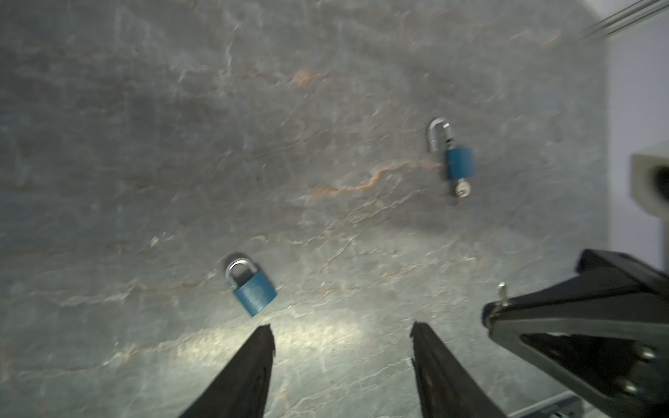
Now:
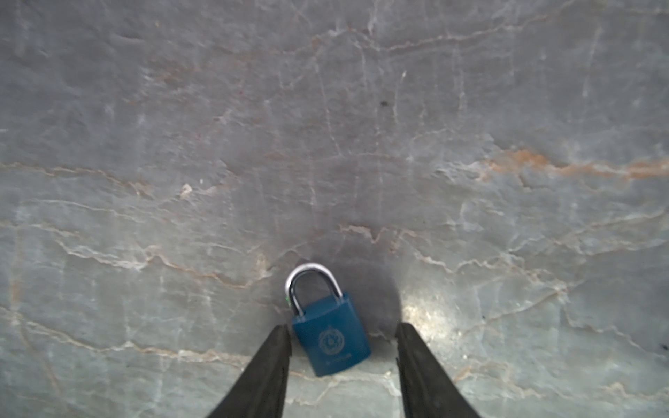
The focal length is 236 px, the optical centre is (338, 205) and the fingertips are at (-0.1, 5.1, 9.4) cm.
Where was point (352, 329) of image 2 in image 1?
[266, 284]
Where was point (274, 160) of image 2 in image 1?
[207, 214]
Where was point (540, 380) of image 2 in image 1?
[357, 282]
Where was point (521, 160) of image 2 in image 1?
[321, 191]
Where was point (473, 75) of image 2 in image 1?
[292, 162]
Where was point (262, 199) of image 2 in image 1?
[203, 235]
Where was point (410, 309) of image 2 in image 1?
[291, 269]
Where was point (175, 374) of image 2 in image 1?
[157, 362]
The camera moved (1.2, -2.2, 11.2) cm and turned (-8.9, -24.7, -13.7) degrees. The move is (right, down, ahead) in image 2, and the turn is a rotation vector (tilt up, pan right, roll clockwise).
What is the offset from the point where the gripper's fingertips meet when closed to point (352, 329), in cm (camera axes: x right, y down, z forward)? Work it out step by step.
In image 1: (266, 284)
Lens distortion: small
With the camera's turn undone = (266, 284) rotated by (8.9, 24.7, 13.7) degrees = (359, 236)
Parallax in y = 236 - 329 = -93 px
Pixels from centre = 236 - 205 = 31 px
Depth = (focal length × move down - pixels from centre × move ahead) / parallax = (236 × (-2.2) - 31 × 11.2) / (-93) = (-519.2 - 347.2) / (-93) = -866.4 / (-93) = 9.3 cm
Right of the camera ≈ 0.5 cm
Down from the camera ≈ 4.6 cm
From the fingertips = (right, down, depth) - fingertips = (0.5, 4.6, 9.3) - (-0.1, 5.1, 9.4) = (0.6, -0.5, -0.1) cm
Between the fingers? yes
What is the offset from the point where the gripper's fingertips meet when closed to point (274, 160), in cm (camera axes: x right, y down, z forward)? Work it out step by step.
In image 1: (207, 214)
Lens distortion: small
With the camera's turn undone = (207, 214) rotated by (8.9, 24.7, 13.7) degrees = (324, 162)
Parallax in x = 324 - 274 = 50 px
Pixels from centre = 324 - 338 = -14 px
Depth = (focal length × move right - pixels from centre × move ahead) / parallax = (236 × 1.2 - (-14) × 11.2) / 50 = (283.2 - (-156.8)) / 50 = 440 / 50 = 8.8 cm
Right of the camera = (x - centre x) × depth / focal length = (274 - 338) × 8.8 / 236 = -2.4 cm
Down from the camera = (y - centre y) × depth / focal length = (160 - 205) × 8.8 / 236 = -1.7 cm
From the fingertips = (right, down, depth) - fingertips = (-2.4, -1.7, 8.8) - (-0.1, 5.1, 9.4) = (-2.3, -6.8, -0.6) cm
Between the fingers? no
